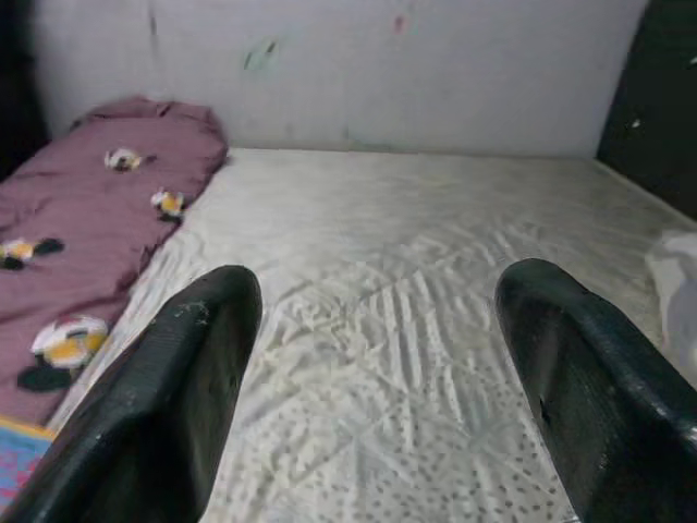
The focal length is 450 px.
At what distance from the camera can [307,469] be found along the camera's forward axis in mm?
481

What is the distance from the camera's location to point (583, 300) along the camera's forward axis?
0.074 metres

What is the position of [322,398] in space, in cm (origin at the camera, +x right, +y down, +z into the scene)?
(-3.5, 17.2, 56.5)

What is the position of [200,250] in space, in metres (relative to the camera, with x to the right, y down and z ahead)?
(-0.293, -0.026, 0.867)

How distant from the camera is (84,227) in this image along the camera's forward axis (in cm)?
88.6

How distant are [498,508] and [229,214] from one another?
2.577 ft

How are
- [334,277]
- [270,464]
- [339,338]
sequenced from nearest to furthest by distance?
[270,464], [339,338], [334,277]

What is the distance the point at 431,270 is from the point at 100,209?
2.304 ft

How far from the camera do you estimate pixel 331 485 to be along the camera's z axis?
46.6cm

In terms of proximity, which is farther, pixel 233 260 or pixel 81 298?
pixel 233 260

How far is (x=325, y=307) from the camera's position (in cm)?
72.4

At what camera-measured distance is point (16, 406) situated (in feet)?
1.698

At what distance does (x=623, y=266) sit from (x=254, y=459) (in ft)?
2.555

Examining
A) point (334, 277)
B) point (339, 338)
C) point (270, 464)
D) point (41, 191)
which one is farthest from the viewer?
point (41, 191)

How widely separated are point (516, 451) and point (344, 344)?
0.265m

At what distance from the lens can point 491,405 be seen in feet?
1.852

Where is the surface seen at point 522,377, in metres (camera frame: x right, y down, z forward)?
(0.036, 0.024, 0.093)

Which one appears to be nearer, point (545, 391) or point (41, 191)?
point (545, 391)

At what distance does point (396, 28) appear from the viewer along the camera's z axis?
127.2cm

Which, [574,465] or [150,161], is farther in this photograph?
[150,161]

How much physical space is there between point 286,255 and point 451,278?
12.37 inches

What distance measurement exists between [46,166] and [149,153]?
0.240 metres

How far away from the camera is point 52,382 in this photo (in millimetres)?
557
